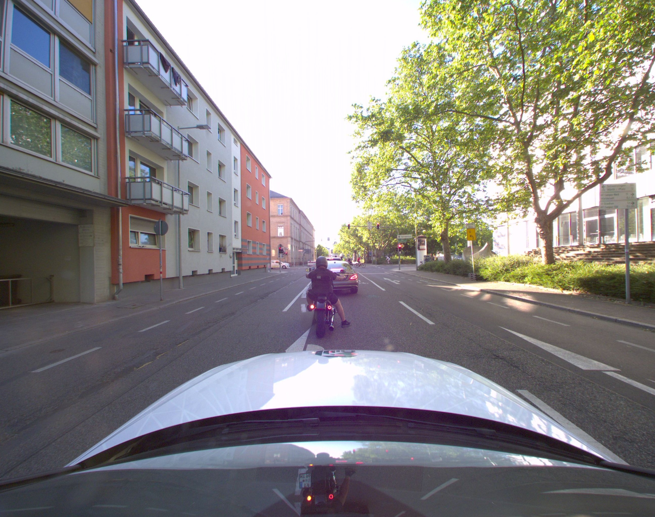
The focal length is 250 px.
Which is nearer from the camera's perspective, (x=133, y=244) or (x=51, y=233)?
(x=51, y=233)

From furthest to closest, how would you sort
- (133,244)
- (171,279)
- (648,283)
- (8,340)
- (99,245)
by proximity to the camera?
(171,279) → (133,244) → (99,245) → (648,283) → (8,340)

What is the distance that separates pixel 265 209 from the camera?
30.0 m

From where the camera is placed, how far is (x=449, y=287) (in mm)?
12692

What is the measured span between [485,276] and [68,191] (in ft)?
59.2

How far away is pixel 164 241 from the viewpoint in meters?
12.3

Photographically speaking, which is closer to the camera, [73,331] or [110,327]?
[73,331]

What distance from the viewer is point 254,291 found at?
12.5 meters

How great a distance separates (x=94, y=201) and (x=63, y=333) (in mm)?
4800

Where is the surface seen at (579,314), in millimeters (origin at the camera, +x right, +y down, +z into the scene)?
(6748, 1535, 6680)

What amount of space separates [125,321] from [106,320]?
74 cm

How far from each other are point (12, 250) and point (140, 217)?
4.11 metres

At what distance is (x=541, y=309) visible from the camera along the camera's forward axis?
731 cm

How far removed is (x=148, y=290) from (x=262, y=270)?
17264 millimetres

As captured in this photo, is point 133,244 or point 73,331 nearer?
point 73,331

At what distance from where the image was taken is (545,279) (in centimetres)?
1023

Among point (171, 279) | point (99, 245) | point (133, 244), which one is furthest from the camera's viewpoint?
point (171, 279)

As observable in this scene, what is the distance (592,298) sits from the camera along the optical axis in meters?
8.09

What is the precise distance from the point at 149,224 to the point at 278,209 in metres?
38.2

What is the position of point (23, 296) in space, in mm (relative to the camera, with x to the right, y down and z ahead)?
(-11436, 1436, 9085)

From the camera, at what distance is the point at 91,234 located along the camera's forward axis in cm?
890

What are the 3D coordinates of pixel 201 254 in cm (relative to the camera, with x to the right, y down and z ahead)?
(-825, -17, 1545)

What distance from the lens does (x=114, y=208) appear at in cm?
952
